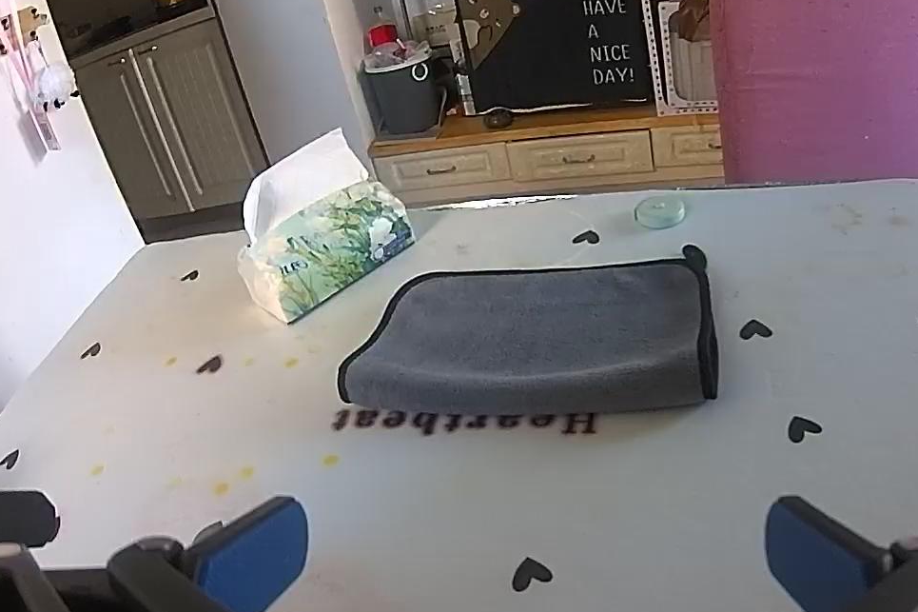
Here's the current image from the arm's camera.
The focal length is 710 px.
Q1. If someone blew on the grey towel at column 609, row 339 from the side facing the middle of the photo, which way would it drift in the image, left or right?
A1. right

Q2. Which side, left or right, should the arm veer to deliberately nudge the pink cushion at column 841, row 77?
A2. right

